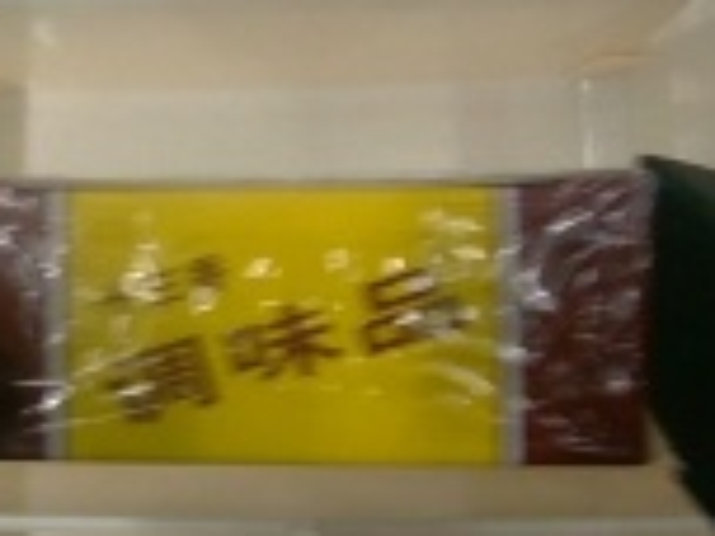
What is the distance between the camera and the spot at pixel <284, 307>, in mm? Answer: 89 millimeters
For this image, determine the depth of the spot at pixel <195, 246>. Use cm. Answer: 8.7 centimeters
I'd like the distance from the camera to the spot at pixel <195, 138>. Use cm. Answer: 20.6 centimeters
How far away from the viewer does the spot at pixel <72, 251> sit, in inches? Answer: 3.4 inches
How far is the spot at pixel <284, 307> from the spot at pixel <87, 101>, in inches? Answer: 5.1 inches
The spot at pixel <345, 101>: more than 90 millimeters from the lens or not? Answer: Yes
